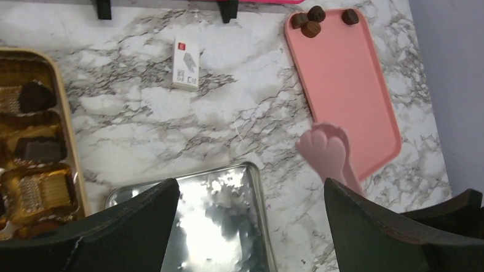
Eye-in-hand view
In this photo, the way the gold tin at 27,66 must go, left or right, to reach the small white staple box at 185,60 is right.
The small white staple box at 185,60 reaches the pink tray at 336,59 after moving, by the camera's directions, 23 cm to the right, 6 cm up and 17 cm forward.
